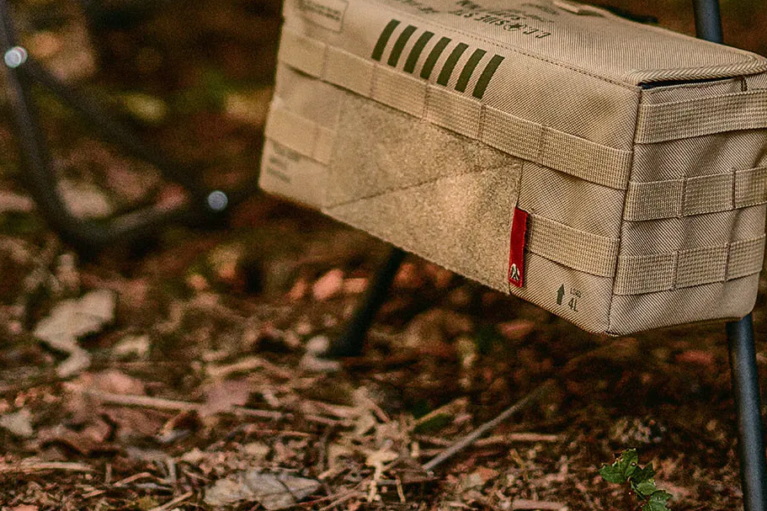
From the lens, the metal tube leg at column 743, row 363 is about 44 in away.
A straight line from the molle webbing strap at column 456, row 112 to the red fabric tag at column 517, row 247 would be 3 in long.
The distance from the metal tube leg at column 743, row 363 to the webbing loop on bag at column 712, row 114 is 6 in.
In this image, the depth of the molle webbing strap at column 456, row 112 is roughly 44 in.
From the viewpoint of this photo, the webbing loop on bag at column 712, row 114 is 41 in away.
The range from the camera to the tan storage bag at column 527, row 140 is 42 in.
Of the red fabric tag and the spot at pixel column 407, row 420, the one in front from the camera's view is the red fabric tag.
From the look of it, the spot at pixel column 663, row 102 is 41 in from the camera.
